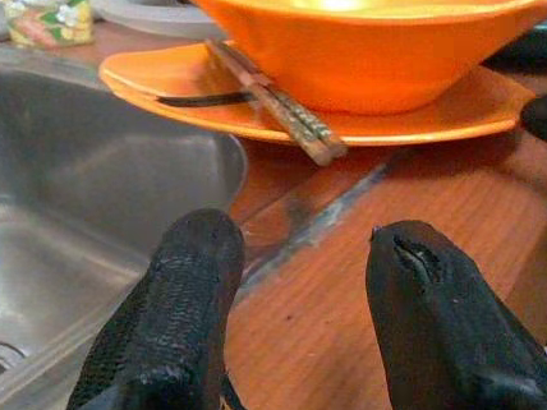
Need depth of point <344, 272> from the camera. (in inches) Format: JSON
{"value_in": 6.9}
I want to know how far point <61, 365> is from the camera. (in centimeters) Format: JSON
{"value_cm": 13.7}
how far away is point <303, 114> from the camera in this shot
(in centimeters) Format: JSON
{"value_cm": 21.7}
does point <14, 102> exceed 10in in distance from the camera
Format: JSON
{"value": true}
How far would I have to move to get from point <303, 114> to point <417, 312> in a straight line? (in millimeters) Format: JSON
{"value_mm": 152}
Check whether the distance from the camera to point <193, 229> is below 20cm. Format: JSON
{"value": true}
